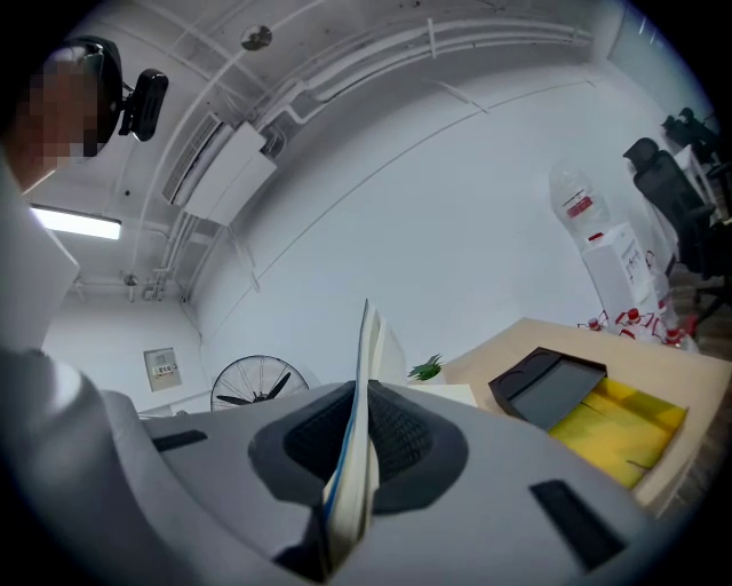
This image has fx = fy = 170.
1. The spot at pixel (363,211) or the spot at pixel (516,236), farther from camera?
The spot at pixel (363,211), I'd say.
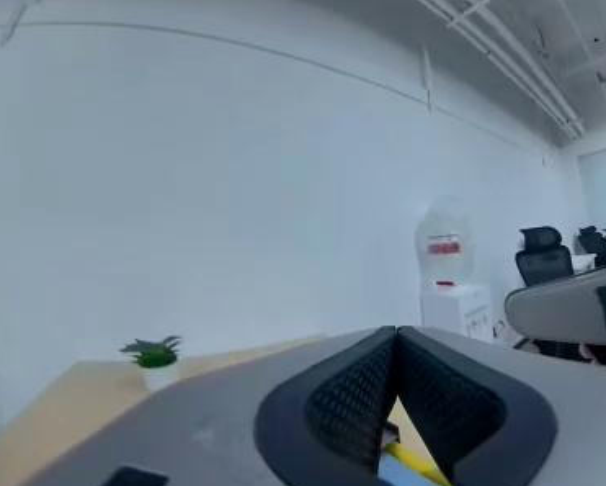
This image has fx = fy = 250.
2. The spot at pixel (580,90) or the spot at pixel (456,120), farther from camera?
The spot at pixel (580,90), I'd say.
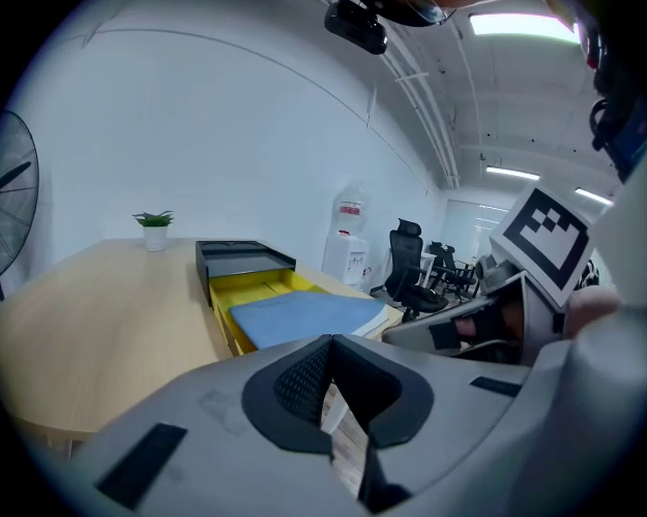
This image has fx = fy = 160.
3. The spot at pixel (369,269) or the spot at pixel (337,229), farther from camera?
The spot at pixel (369,269), I'd say.
